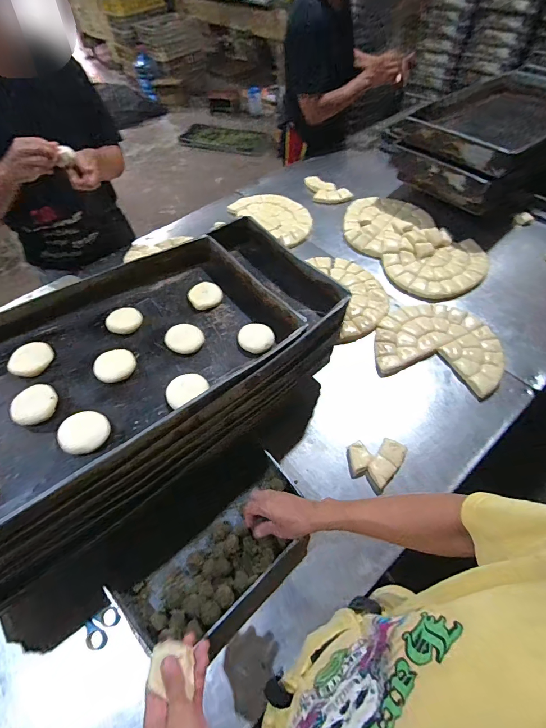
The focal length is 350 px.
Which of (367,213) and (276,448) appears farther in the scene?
(367,213)

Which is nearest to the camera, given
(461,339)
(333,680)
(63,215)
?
(333,680)

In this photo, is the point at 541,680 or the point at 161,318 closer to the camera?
the point at 541,680

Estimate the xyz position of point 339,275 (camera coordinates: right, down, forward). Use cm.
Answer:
(19.9, -26.4, 104.9)

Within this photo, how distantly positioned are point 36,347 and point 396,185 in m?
1.227

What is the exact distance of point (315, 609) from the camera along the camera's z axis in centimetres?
62.0

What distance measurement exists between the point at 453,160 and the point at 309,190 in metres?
0.478

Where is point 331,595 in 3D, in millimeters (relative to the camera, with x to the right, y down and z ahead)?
(105, 416, 630)

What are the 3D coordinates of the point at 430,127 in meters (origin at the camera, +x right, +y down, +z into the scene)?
(0.470, -0.704, 1.048)

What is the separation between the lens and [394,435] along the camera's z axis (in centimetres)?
80.1

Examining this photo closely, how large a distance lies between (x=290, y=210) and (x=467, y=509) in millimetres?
1092

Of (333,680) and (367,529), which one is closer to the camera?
(333,680)

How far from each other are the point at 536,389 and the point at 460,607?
75.1cm

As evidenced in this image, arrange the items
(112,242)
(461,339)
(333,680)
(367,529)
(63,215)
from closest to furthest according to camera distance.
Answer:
1. (333,680)
2. (367,529)
3. (461,339)
4. (63,215)
5. (112,242)

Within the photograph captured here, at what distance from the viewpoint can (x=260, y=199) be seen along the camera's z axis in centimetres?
127.5

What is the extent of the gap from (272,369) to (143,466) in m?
0.275

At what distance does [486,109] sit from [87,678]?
1887 mm

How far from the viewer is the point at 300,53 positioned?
1.295 meters

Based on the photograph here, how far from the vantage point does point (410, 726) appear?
221 mm

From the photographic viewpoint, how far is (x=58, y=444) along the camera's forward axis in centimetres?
52.7

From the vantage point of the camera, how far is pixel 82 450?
0.520 meters

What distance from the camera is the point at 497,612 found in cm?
23.7

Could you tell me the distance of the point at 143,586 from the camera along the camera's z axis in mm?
648
